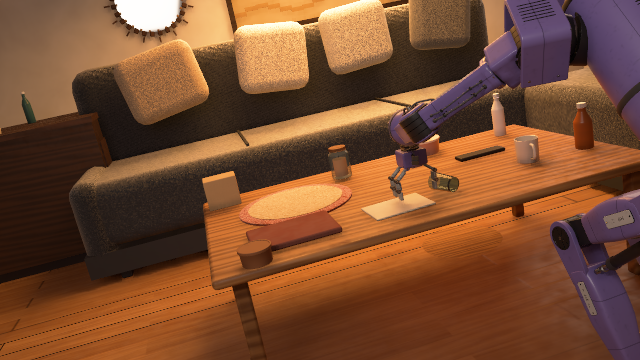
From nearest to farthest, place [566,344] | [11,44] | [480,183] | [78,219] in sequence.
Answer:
1. [566,344]
2. [480,183]
3. [78,219]
4. [11,44]

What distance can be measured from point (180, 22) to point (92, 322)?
2.629 meters

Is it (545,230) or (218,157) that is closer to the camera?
(545,230)

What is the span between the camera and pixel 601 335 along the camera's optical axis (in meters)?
1.469

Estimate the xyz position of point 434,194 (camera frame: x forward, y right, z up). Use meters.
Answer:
(2.010, 0.413, -0.052)

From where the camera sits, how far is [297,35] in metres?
3.524

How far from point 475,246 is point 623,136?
916mm

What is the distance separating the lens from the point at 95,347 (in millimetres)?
2397

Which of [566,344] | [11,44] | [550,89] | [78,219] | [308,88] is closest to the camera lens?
[566,344]

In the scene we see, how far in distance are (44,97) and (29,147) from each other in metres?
1.161

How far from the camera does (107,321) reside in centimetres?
262.5

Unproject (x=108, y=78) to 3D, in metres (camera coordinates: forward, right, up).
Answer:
(3.580, -1.359, 0.652)

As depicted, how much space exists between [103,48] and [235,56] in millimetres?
1297

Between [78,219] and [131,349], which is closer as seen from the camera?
[131,349]

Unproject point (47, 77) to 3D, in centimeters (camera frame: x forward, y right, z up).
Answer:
(429.5, -210.1, 79.0)

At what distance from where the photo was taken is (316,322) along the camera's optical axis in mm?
2225

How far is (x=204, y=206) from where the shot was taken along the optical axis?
2489 millimetres

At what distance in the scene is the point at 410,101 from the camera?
142.04 inches

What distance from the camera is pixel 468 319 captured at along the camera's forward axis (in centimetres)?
202.6

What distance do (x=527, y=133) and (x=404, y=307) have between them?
3.373 ft

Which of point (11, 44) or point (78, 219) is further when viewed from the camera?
point (11, 44)

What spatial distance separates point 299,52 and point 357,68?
0.433 m

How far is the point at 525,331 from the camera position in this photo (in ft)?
6.187
